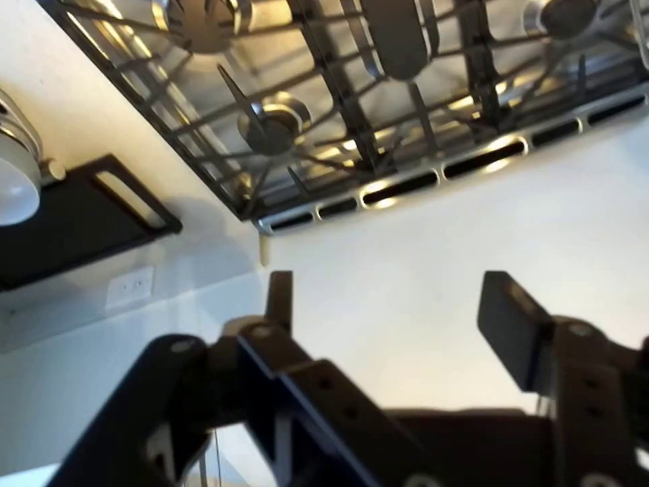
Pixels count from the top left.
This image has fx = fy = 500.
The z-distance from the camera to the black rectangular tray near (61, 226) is 36.5in.
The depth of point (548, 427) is 3.7in.
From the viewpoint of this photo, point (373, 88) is 29.8in away.
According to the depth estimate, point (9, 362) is 44.1in from the camera.
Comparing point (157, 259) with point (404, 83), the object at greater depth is point (157, 259).
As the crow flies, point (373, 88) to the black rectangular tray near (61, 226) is 25.1in.
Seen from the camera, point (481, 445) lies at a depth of 3.6in.
